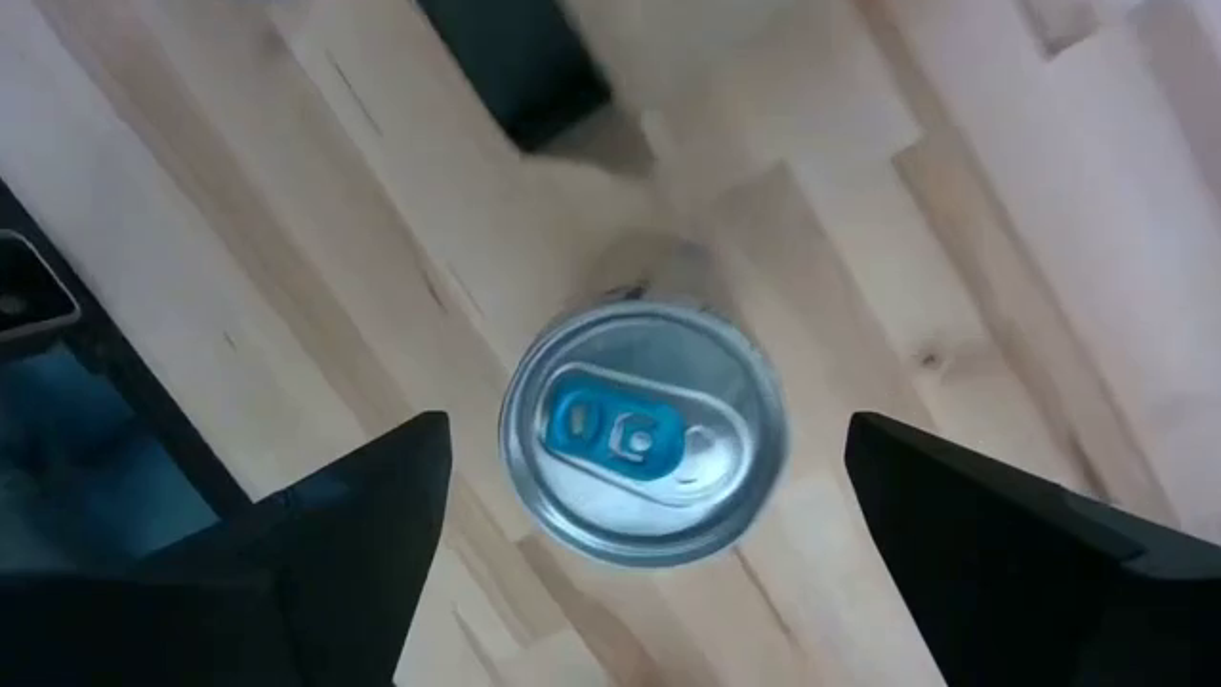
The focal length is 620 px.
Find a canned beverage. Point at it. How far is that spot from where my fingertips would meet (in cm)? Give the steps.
Where the fingertips would meet: pixel (665, 442), depth ≈ 10.9 cm
Canned beverage: pixel (641, 413), depth ≈ 11.4 cm
Ahead = object depth - fingertip depth = 11.4 - 10.9 = 0.5 cm
Right of the fingertips ≈ -0.4 cm
Down from the fingertips ≈ -0.5 cm
Straight-line distance = sqrt(ahead^2 + right^2 + down^2) = sqrt(0.5^2 + (-0.4)^2 + (-0.5)^2) = 0.8 cm
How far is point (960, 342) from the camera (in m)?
0.232
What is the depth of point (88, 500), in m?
0.293
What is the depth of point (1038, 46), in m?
0.207
